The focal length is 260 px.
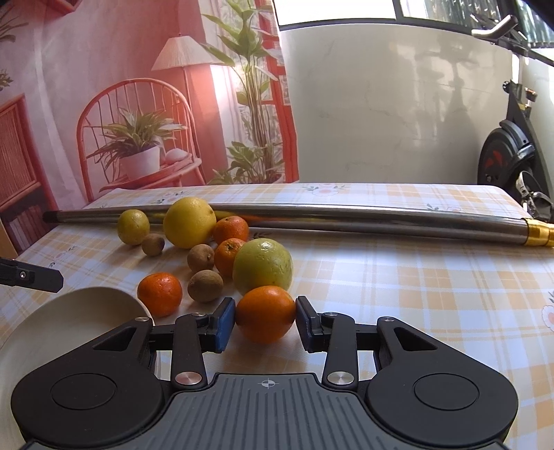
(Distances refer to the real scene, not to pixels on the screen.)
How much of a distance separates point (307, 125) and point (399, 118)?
482mm

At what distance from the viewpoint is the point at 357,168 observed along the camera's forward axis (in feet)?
4.134

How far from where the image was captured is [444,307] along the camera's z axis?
0.510 ft

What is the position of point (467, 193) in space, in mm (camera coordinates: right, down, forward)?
(313, -75, 305)

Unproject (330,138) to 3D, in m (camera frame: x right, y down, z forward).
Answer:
(0.330, -0.529, 1.221)

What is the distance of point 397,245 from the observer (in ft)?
0.747

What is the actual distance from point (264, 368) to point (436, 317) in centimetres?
12.6

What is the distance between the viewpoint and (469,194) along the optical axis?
301mm

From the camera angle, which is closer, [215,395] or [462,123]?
[215,395]

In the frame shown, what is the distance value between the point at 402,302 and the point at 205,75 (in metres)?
0.941

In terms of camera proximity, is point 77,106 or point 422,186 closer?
point 422,186

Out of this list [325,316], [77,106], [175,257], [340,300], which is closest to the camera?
[325,316]

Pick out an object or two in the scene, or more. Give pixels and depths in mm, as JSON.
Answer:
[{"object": "table", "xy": [416, 287], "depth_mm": 179}, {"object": "plate", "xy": [52, 332], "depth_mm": 178}]

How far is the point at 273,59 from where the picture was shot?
92.3 cm

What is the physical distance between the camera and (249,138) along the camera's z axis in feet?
3.275

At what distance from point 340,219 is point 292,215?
0.052 metres

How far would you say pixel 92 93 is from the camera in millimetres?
555

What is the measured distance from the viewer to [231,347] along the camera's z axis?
0.167 m
